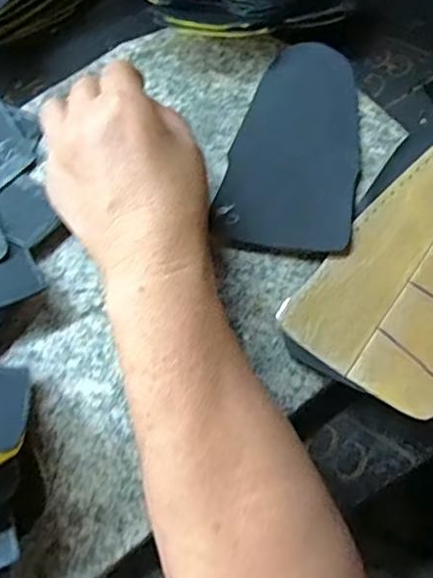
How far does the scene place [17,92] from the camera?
43.0 centimetres

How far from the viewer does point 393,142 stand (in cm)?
34.4

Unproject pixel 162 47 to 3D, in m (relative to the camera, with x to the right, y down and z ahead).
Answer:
(-0.037, -0.171, 0.399)

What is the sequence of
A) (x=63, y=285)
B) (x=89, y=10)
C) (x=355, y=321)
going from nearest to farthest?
(x=355, y=321) → (x=63, y=285) → (x=89, y=10)

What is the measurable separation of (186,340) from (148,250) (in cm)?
4.5

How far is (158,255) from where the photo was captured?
267 mm

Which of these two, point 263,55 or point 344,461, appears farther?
point 263,55

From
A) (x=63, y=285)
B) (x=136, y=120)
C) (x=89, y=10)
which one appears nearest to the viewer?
(x=136, y=120)

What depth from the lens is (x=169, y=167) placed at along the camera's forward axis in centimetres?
27.7

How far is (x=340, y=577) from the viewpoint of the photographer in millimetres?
253

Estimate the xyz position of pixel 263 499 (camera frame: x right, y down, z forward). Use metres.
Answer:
(0.021, 0.088, 0.256)

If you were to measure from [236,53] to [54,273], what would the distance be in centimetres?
18.9

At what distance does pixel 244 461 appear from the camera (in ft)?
0.846

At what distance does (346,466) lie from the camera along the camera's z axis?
31.1 centimetres

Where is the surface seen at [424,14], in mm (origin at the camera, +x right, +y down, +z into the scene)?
(150, -199, 393)

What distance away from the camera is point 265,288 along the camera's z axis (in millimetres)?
328

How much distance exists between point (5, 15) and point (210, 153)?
191mm

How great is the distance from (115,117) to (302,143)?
0.413 feet

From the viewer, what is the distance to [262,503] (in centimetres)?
25.5

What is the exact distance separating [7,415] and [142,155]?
0.146 m

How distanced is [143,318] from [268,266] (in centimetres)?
9.4

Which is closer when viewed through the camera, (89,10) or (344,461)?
(344,461)

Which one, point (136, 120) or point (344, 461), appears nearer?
point (136, 120)
